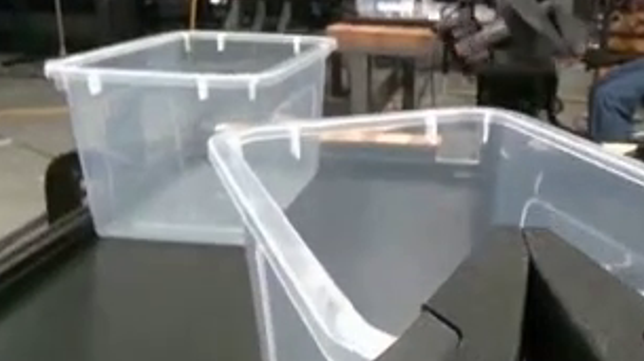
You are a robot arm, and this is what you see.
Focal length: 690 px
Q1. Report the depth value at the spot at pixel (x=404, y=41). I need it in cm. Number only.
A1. 232

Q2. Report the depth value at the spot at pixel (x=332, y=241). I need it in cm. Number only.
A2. 43

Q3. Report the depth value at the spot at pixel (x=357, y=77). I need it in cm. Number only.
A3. 244

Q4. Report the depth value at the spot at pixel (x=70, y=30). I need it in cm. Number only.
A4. 520

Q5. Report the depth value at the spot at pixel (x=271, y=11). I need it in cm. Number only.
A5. 480

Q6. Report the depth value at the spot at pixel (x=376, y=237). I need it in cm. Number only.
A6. 44

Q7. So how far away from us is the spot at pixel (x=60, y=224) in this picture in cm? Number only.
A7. 68

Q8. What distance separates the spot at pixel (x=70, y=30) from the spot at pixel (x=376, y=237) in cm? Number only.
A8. 520

